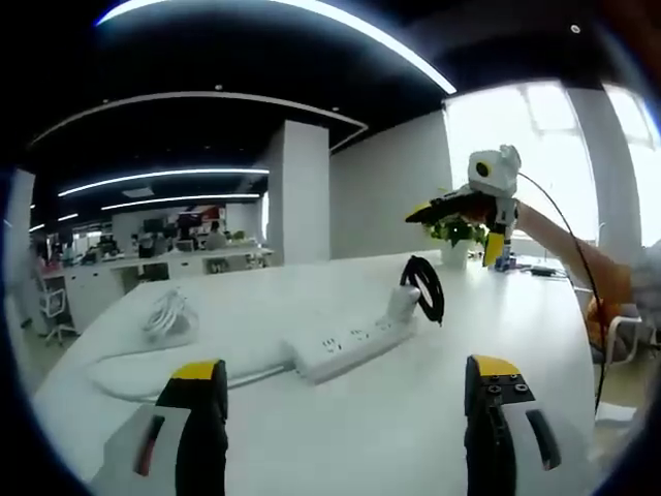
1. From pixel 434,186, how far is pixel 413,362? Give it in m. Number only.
2.54
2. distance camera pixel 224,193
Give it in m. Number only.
4.44
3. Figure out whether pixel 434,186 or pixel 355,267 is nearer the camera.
pixel 355,267
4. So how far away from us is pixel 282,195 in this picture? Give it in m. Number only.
2.72
